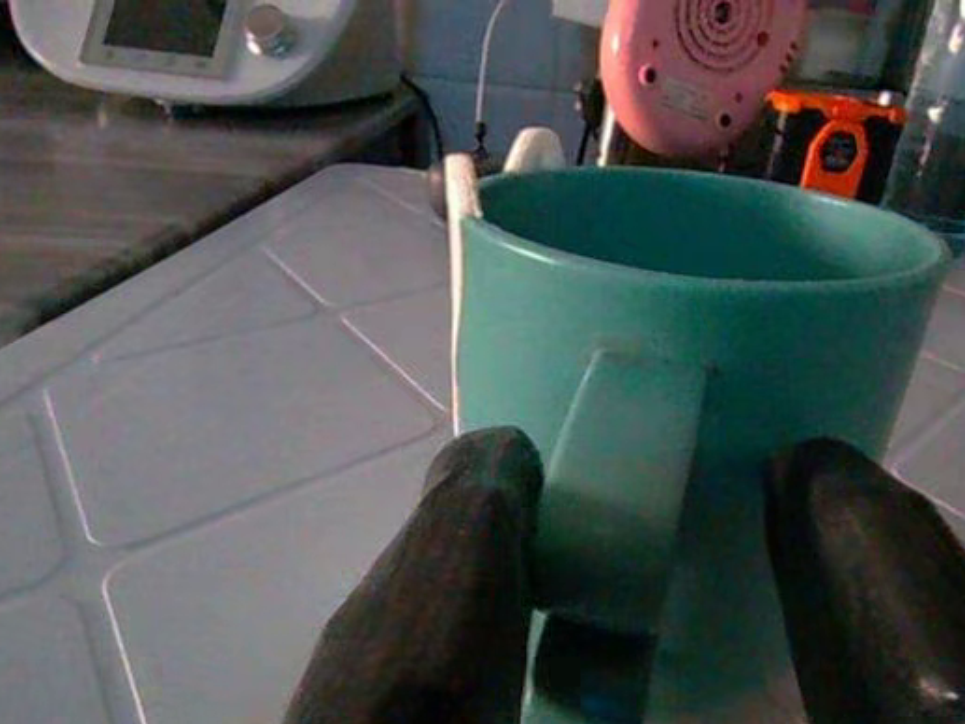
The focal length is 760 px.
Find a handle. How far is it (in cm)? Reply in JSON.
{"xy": [620, 465], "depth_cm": 8.5}
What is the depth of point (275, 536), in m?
0.19
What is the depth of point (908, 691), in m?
0.06
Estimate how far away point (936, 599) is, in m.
0.06
